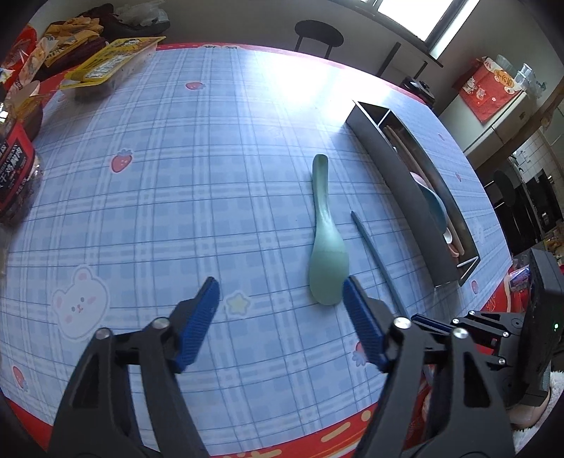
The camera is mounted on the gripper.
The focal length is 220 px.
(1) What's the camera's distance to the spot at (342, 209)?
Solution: 21.6 cm
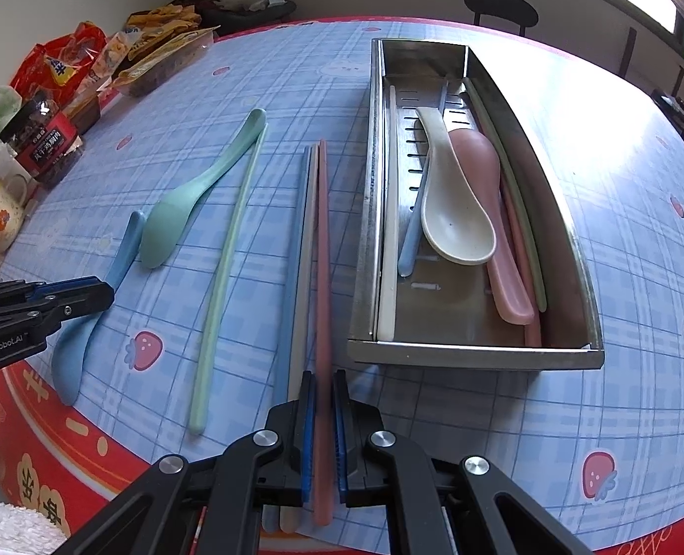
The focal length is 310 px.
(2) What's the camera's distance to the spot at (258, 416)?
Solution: 12.4 cm
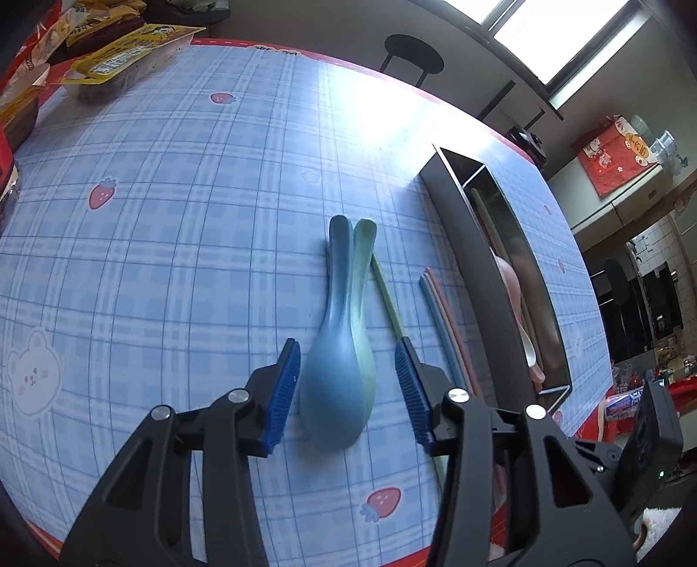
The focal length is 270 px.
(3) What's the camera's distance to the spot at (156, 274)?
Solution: 13.1 cm
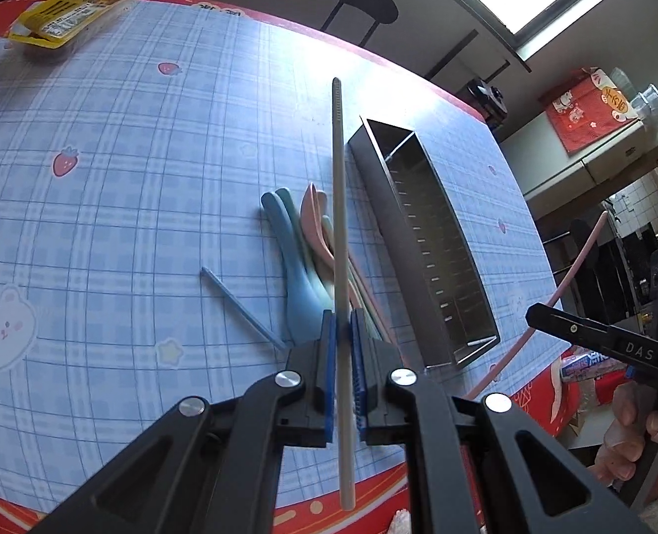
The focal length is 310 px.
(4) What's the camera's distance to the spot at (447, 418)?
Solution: 6.4 cm
